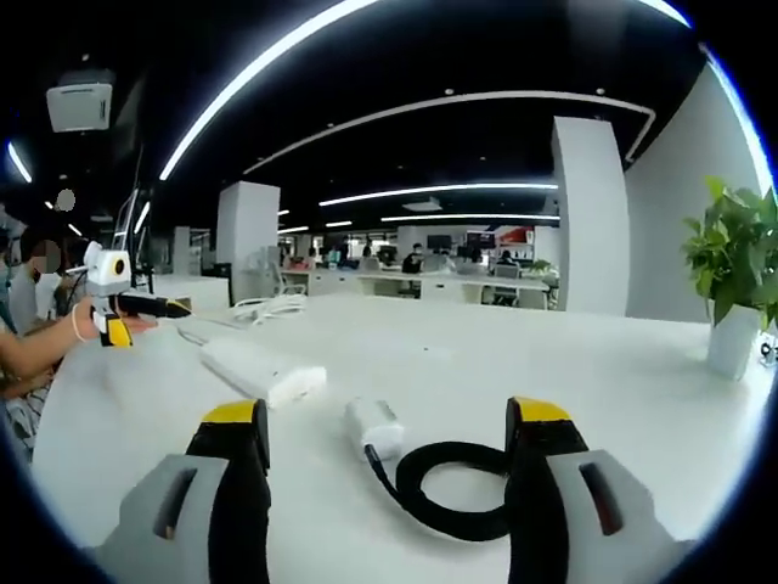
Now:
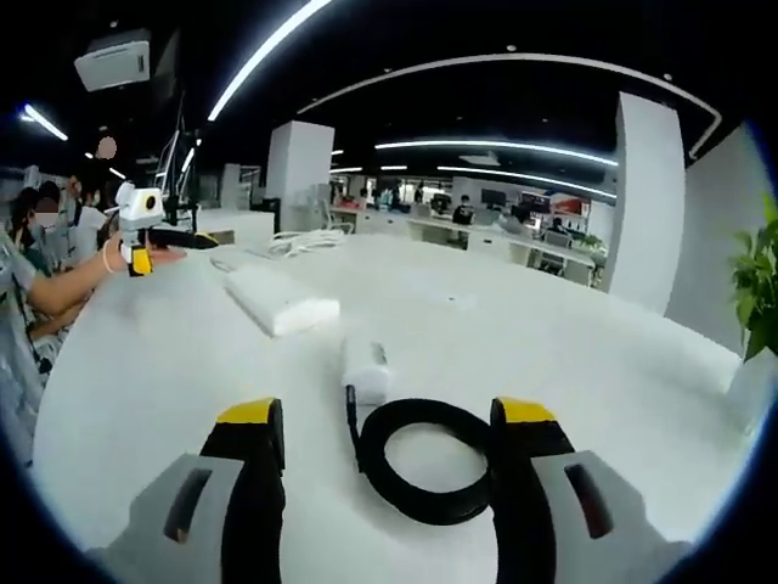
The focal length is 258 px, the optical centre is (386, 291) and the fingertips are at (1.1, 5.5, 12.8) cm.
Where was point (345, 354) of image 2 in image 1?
[356, 416]
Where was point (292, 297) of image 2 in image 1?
[280, 368]
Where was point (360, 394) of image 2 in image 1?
[379, 452]
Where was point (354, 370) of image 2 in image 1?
[370, 429]
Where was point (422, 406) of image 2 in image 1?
[442, 449]
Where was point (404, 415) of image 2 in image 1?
[428, 460]
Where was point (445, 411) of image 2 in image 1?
[464, 449]
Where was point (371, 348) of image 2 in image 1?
[378, 407]
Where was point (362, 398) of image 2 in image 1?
[382, 455]
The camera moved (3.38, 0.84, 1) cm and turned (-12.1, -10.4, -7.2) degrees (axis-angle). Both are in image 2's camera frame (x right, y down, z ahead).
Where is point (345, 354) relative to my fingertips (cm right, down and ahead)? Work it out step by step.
In image 1: (356, 416)
Lens distortion: small
Corrected for the turn = (356, 416) rotated by (12.1, 10.4, 7.2) degrees = (393, 352)
Shift in x = 393 − 345 = 48 px
Pixels from centre = 393 − 386 = 7 px
Depth = (focal length × move right − pixels from centre × move ahead) / shift = (258 × 3.38 − 7 × 1) / 48 = (872.04 − 7) / 48 = 865.04 / 48 = 18.0 cm
Right of the camera = (x − centre x) × depth / focal length = (345 − 386) × 18.0 / 258 = -2.9 cm
Down from the camera = (y − centre y) × depth / focal length = (354 − 291) × 18.0 / 258 = 4.4 cm
Offset = (right, down, depth) − fingertips = (-2.9, 4.4, 18.0) − (1.1, 5.5, 12.8) = (-4.0, -1.1, 5.2) cm
Is that point where the fingertips would close? no
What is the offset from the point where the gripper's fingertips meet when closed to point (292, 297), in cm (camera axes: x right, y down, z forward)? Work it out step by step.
In image 1: (280, 368)
Lens distortion: too large to triangulate
Depth ≈ 28.9 cm
Right of the camera ≈ -11.1 cm
Down from the camera ≈ 0.7 cm
Offset = (right, down, depth) − fingertips = (-11.1, 0.7, 28.9) − (1.1, 5.5, 12.8) = (-12.2, -4.8, 16.1) cm
Is that point where the fingertips would close? no
